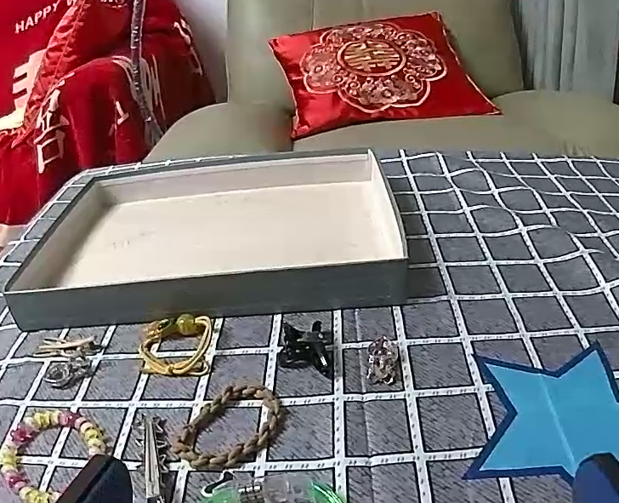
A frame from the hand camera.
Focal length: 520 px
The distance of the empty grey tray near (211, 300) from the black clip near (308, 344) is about 78 mm.
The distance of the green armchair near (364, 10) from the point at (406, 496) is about 1264 mm.
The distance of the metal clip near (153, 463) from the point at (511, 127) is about 887 mm.
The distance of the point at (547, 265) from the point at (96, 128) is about 879 mm.
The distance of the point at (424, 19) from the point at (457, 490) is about 1198 mm.
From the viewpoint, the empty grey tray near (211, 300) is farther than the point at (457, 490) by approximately 120 mm.
